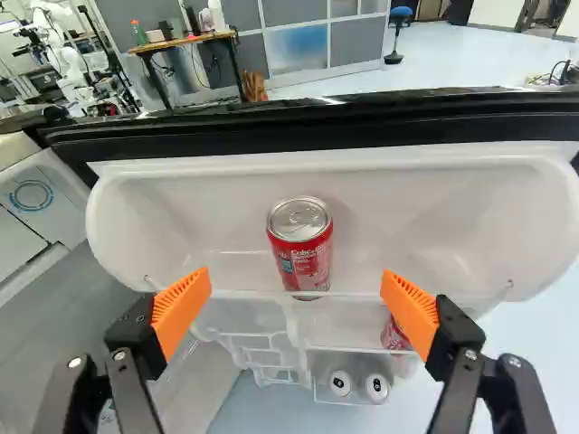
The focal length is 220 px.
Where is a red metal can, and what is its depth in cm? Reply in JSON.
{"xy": [300, 225], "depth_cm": 17.3}
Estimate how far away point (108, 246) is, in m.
0.19
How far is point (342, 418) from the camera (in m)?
0.61
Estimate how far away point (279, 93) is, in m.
2.81
